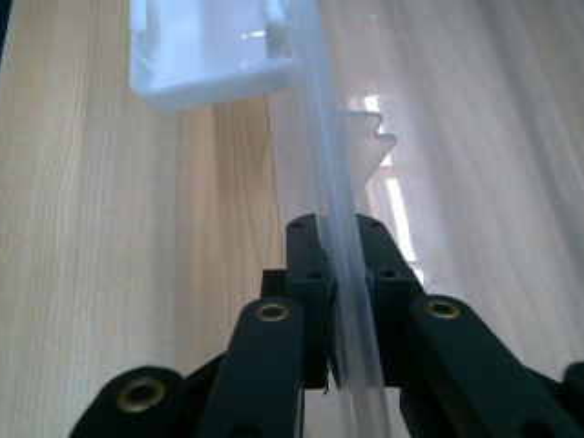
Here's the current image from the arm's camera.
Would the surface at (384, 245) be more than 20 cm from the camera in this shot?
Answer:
No
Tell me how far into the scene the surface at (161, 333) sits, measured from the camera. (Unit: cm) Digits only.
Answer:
16.0
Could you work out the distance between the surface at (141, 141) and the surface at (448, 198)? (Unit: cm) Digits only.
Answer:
15.4
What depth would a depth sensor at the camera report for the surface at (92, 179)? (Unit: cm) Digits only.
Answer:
18.0
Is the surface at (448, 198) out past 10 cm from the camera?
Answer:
Yes
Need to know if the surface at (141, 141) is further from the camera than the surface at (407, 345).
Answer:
Yes
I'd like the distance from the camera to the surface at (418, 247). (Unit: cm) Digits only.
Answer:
18.9
